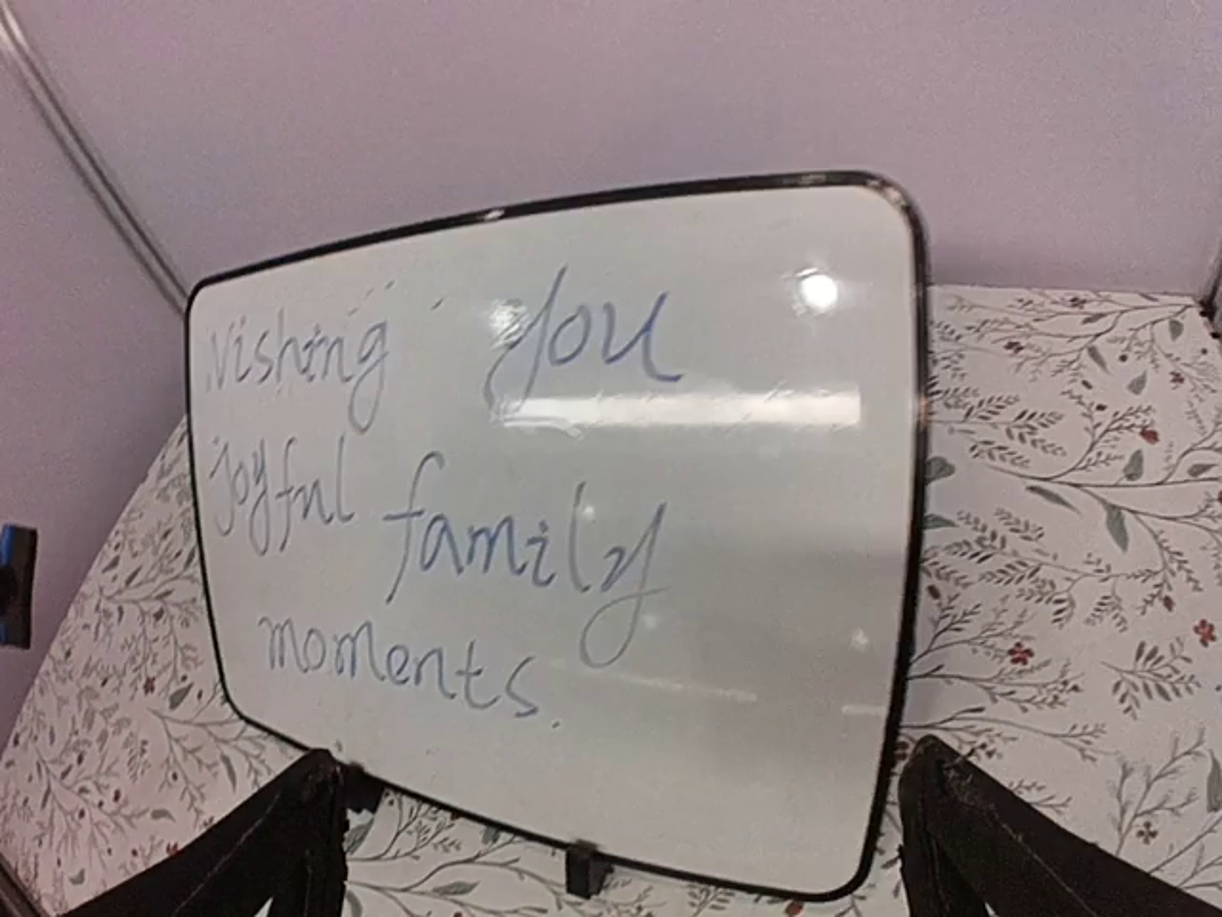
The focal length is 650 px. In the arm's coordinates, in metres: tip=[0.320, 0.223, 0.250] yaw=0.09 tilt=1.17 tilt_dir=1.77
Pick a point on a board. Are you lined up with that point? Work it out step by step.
Board: pixel (573, 516)
Spot straight below the gripper: (747, 868)
Offset right in the picture ≈ -0.044 m
Offset up in the picture ≈ 0.129 m
Picture right, in the arm's axes = (cos(yaw), sin(yaw)) = (cos(0.09), sin(0.09)) = (0.996, 0.090)
Picture up, in the arm's axes = (-sin(yaw), cos(yaw)) = (-0.090, 0.996)
Move = offset right × picture right + offset up × picture up = -0.044 × (0.996, 0.090) + 0.129 × (-0.090, 0.996) = (-0.055, 0.125) m
New position = tip + move = (0.320, 0.223) + (-0.055, 0.125) = (0.265, 0.348) m
Distance to move = √((-0.055)² + 0.125²) = 0.137 m
Lined up (within 0.02 m)? 0.137 ≥ 0.02, so no
